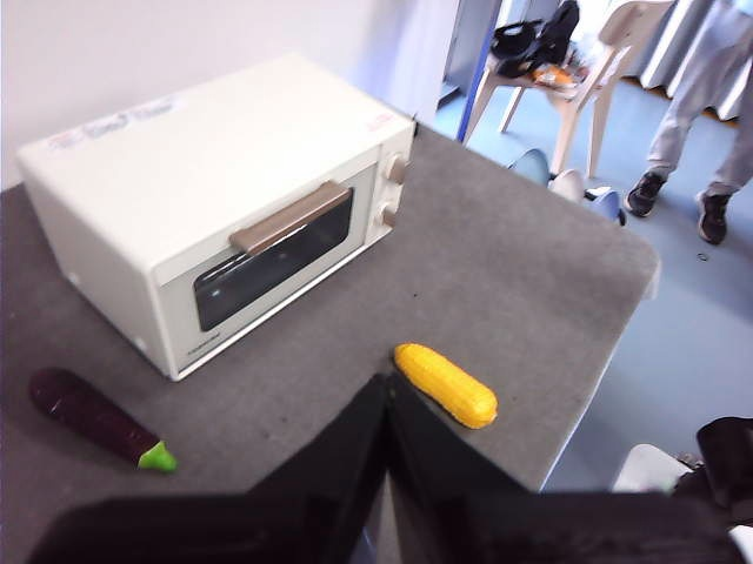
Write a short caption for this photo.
Toaster oven, eggplant and corn on a table
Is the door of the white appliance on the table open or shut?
The door of the white appliance is shut.
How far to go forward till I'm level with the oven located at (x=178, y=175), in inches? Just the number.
15.5
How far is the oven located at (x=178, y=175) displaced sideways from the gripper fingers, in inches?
7.6 to the left
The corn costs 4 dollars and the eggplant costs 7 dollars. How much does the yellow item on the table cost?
The yellow item, the corn, costs 4 dollars.
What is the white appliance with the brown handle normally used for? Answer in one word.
Cooking
